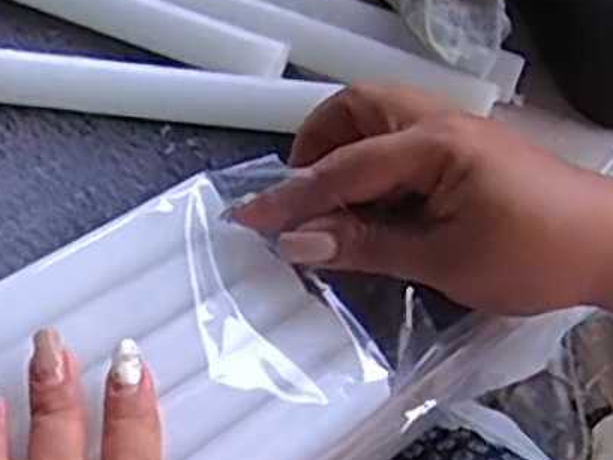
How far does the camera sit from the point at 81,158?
16.05 inches

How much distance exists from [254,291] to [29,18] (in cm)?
18.4

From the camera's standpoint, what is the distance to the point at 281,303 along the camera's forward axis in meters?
0.357

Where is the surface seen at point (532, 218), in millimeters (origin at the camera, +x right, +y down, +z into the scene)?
(74, -4, 328)

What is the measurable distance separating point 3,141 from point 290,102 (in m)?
0.118

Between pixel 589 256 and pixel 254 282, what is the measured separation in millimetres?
115

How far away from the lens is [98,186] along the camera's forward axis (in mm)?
399

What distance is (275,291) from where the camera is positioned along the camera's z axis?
36.0 cm

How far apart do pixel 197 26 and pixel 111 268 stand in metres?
0.130

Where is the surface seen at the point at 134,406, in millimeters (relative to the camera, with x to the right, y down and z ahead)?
(-53, 54, 315)

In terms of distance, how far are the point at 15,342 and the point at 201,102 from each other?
0.129m

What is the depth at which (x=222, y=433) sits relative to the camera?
331mm

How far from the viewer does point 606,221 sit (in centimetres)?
33.0

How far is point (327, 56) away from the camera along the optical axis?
1.432 feet

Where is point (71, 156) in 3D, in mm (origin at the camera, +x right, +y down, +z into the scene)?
(-95, -30, 408)

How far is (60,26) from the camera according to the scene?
446 millimetres

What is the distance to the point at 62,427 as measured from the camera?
12.15 inches

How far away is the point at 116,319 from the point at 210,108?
0.109 m

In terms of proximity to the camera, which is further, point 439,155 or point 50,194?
point 50,194
